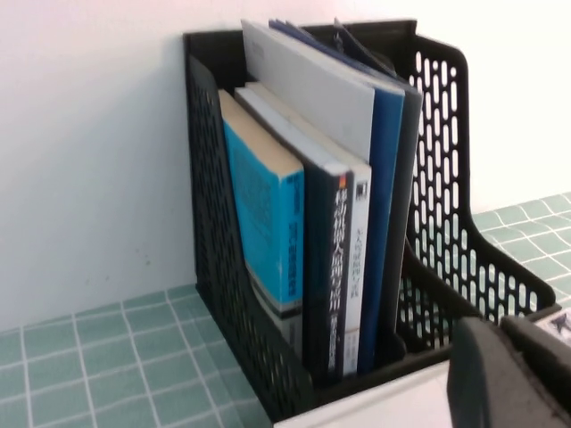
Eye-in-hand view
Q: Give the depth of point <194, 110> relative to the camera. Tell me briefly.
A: 496 millimetres from the camera.
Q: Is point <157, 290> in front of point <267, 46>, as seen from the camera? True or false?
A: False.
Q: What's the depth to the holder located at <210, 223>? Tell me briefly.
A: Looks like 531 millimetres.
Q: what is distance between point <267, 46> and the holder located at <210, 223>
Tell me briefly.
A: Around 175 millimetres, point to point.
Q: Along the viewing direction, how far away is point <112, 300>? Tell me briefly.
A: It's roughly 603 millimetres from the lens.
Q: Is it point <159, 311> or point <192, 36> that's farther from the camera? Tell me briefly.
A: I think point <159, 311>.
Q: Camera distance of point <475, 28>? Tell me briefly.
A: 657 millimetres.
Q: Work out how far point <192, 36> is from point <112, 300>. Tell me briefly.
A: Looks like 298 millimetres.
